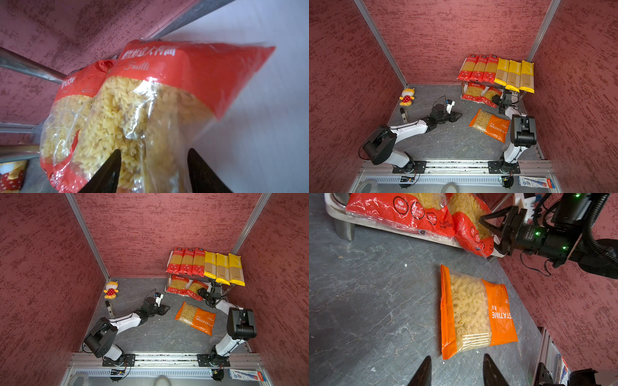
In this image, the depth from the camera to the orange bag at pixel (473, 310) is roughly 29.2 cm.
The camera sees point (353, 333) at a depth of 16.6 cm.
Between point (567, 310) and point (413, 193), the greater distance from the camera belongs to point (567, 310).
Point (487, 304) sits 32.8 cm from the camera.
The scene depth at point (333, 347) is 14.9 cm.
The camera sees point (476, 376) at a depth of 26.7 cm.
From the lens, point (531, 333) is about 51.8 cm away.
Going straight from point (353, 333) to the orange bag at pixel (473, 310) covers 21.8 cm.
